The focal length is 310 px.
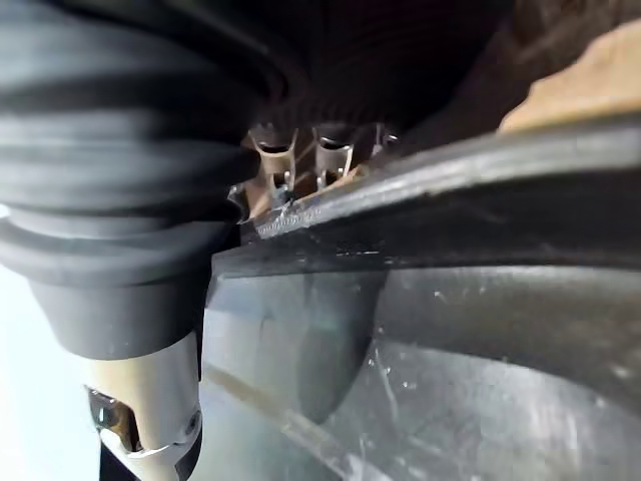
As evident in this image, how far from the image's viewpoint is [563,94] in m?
0.04

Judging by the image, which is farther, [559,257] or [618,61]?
[559,257]

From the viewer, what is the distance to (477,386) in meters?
0.07

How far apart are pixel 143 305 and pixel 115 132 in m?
0.03

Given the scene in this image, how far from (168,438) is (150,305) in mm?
44

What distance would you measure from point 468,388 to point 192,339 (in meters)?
0.07

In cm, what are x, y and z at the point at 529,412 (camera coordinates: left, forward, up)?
(-4.7, 6.7, -3.3)

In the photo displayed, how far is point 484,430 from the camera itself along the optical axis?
2.86 inches

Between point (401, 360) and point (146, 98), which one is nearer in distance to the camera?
point (146, 98)

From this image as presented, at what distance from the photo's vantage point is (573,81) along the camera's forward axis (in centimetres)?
4.6

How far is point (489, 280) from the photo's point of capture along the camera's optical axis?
0.241 ft

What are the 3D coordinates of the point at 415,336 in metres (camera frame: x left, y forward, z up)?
(-0.030, 0.087, -0.022)

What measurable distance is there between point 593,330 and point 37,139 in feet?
0.34

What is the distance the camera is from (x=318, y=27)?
6.4 centimetres

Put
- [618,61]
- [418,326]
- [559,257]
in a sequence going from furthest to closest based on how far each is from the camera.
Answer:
[418,326] → [559,257] → [618,61]

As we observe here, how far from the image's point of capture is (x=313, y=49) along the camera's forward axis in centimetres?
6.8

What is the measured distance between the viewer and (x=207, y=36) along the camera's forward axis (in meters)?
0.05

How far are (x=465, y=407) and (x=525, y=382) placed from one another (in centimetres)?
1.5

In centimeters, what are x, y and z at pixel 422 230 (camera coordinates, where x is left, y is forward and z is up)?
(-2.4, 6.4, 0.5)

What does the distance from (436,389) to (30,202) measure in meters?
0.10

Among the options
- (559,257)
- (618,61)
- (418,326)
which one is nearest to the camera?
(618,61)

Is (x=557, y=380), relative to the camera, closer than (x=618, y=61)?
No

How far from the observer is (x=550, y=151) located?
3.8cm
